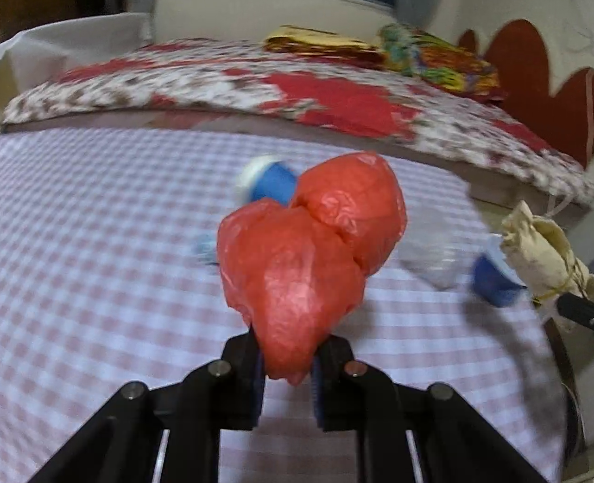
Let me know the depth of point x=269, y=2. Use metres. Looks like 1.458 m.
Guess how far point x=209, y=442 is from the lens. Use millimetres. Roughly 47 mm.
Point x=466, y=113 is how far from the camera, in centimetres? 75.4 cm or so.
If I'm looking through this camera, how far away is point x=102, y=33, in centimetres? 81.7 cm.
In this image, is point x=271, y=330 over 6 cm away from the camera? yep
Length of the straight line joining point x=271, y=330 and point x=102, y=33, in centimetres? Around 153.5 cm, point to point.
